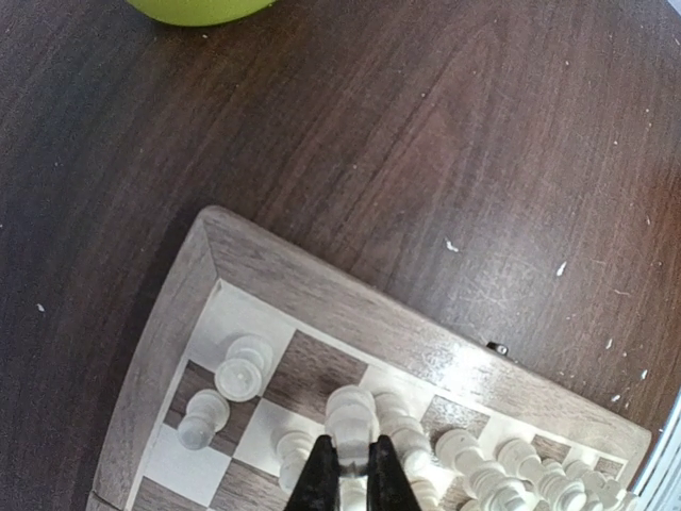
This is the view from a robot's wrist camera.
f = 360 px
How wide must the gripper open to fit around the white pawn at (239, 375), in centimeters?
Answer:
roughly 1.2 cm
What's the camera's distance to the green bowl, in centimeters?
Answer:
About 11.6 cm.
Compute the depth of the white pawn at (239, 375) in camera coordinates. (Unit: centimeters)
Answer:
Estimated at 9.5 cm.
